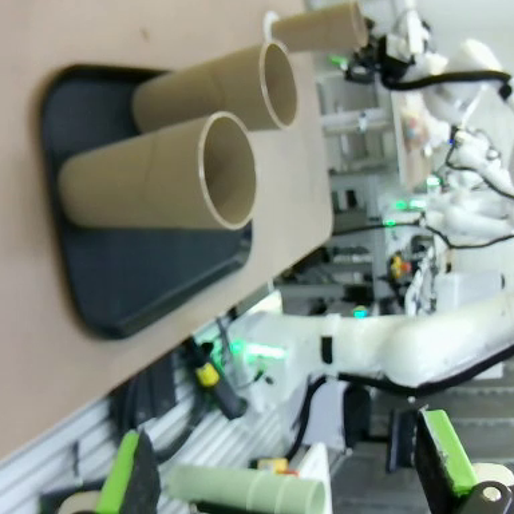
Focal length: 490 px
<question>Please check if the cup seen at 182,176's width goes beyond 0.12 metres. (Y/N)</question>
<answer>N</answer>
